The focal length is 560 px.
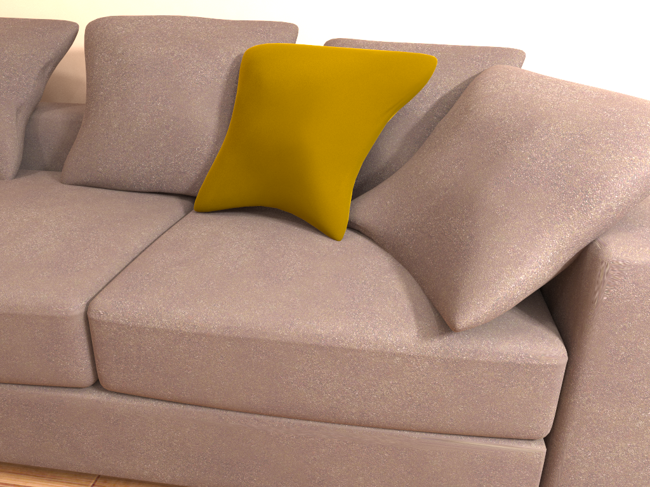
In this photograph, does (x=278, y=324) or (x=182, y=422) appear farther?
(x=182, y=422)

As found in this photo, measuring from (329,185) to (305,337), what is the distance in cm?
48

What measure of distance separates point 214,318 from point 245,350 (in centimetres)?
9

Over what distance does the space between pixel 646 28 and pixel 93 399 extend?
2274 mm

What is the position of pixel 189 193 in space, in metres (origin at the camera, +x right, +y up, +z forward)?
(-0.44, 0.17, 1.85)

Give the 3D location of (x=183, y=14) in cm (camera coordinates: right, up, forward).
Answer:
(-59, 96, 236)

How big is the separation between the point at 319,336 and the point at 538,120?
2.13 feet

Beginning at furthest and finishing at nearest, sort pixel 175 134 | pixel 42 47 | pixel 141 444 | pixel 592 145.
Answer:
pixel 42 47, pixel 175 134, pixel 141 444, pixel 592 145

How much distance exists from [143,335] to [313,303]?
374 mm

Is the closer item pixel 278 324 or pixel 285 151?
pixel 278 324

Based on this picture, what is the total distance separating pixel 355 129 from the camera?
1.49 metres

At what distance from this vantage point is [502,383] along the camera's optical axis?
1.13 metres

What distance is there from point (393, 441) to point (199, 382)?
0.44 m

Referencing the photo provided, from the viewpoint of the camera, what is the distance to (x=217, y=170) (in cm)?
168

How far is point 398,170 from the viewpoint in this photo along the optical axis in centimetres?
155

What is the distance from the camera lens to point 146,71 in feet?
5.93

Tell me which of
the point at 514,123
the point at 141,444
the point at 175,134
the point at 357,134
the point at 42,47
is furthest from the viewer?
the point at 42,47

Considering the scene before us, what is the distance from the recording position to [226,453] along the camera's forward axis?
1.32 meters

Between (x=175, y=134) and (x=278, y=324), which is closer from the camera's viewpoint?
(x=278, y=324)

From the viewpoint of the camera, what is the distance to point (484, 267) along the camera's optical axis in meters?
1.09

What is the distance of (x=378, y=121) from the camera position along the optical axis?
4.92 ft

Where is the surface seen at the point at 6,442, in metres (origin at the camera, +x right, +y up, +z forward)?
(-0.80, -0.50, 1.41)

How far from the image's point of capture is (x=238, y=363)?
47.3 inches
